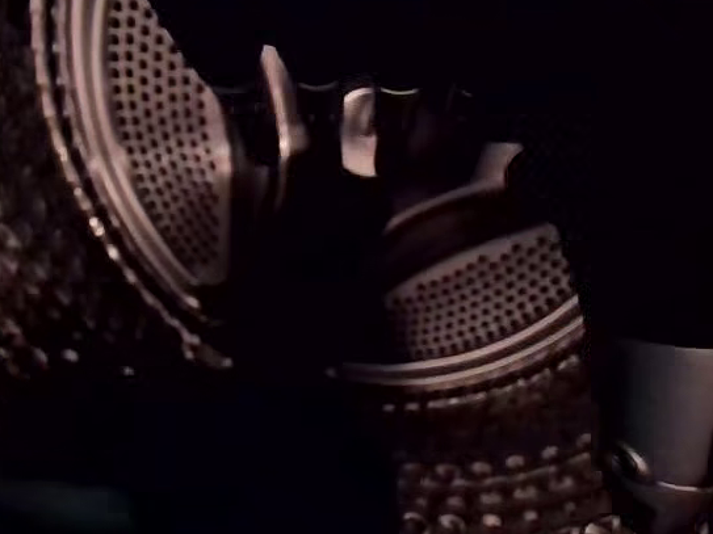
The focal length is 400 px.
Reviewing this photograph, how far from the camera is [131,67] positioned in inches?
15.17

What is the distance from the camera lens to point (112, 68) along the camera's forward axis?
0.381 m

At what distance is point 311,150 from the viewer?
0.669ft

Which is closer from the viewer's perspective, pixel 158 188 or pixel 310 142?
pixel 310 142

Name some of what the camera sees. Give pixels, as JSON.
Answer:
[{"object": "perforated steel drum", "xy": [167, 168]}]

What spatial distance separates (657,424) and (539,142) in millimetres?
60

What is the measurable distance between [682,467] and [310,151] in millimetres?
182

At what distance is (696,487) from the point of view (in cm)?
7.6

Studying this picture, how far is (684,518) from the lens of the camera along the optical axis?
0.079m

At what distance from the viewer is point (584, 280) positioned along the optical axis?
0.076 metres

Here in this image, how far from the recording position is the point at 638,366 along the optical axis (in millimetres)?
77

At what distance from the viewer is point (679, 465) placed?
0.077m

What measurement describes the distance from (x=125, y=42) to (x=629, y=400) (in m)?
0.466

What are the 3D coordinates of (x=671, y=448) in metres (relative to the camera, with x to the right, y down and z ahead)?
(0.061, 0.035, 0.077)

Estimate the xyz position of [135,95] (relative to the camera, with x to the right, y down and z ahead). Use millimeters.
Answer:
(-219, -171, 395)
